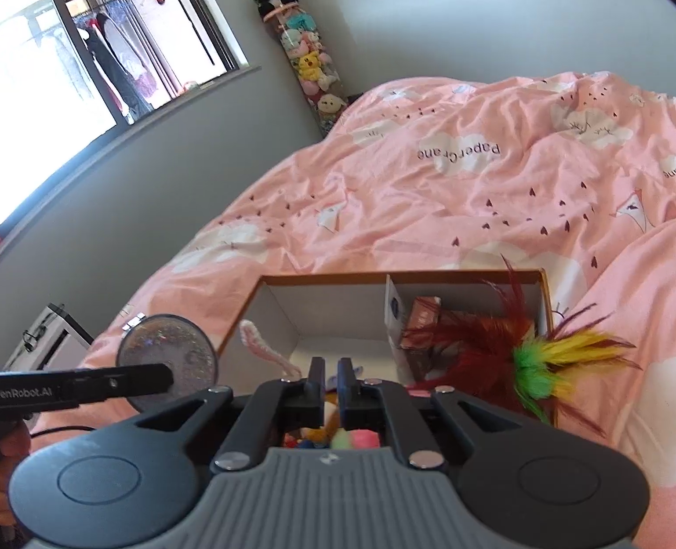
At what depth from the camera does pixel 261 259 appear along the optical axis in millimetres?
550

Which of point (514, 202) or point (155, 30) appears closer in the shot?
point (514, 202)

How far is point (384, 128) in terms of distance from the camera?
81.9 cm

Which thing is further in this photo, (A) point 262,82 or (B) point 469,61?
(A) point 262,82

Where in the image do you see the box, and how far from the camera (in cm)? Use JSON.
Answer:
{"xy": [380, 277], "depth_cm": 30.9}

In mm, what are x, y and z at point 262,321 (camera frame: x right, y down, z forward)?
(-85, 53, 362)

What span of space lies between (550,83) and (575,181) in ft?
1.916

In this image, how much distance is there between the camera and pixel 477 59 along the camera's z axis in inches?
58.98

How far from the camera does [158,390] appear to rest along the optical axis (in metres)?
0.163

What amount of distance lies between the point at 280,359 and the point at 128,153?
144.7cm

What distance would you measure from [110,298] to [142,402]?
138.5 centimetres

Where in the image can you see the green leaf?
[341,439]

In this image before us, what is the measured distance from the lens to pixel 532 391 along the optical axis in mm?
169

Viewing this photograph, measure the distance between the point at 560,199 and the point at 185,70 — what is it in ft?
7.467

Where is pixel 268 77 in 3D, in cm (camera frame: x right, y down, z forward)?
(-43.5, -126.8, 180.3)

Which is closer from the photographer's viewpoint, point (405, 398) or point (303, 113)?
point (405, 398)

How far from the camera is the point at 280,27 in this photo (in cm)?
167.4

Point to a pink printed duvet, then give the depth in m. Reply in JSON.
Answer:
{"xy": [489, 202], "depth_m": 0.472}

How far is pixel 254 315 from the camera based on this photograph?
1.144 ft

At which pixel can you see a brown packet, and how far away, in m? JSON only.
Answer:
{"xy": [421, 316], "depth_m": 0.283}

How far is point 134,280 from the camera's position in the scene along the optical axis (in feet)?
4.304
